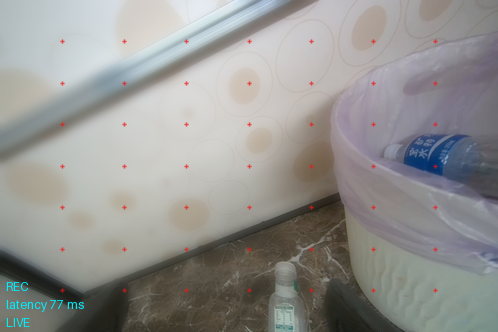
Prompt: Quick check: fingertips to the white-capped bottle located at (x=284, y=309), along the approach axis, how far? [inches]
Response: Roughly 5.3 inches.

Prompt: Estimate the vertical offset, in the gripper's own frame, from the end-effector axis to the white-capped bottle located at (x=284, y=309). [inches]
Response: 9.4 inches down.

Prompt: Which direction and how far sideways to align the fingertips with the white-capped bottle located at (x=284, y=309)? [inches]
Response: 3.8 inches right.

